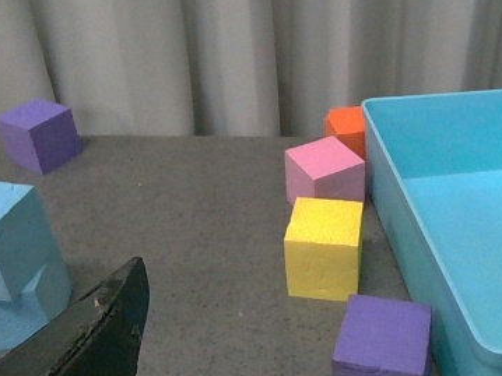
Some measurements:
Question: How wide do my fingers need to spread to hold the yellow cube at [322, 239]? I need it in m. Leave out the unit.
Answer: 0.060

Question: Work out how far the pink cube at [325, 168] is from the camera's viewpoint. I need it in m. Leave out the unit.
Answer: 0.534

